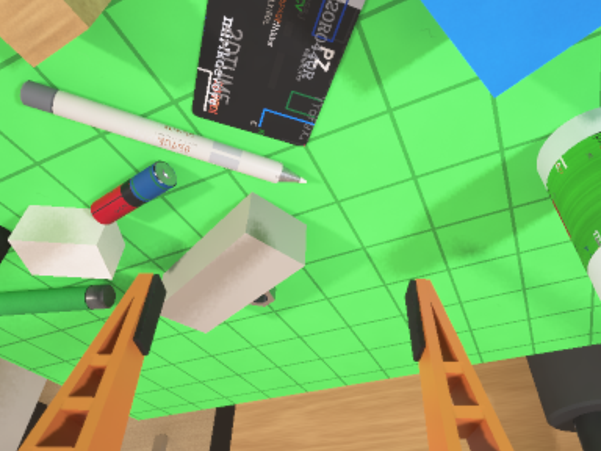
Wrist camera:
Prompt: distance camera the card at x=279, y=32
Response: approx. 17.0 cm

Prompt: distance camera the pen at x=154, y=133
Response: approx. 19.7 cm

Prompt: distance camera the battery at x=133, y=193
Response: approx. 21.8 cm

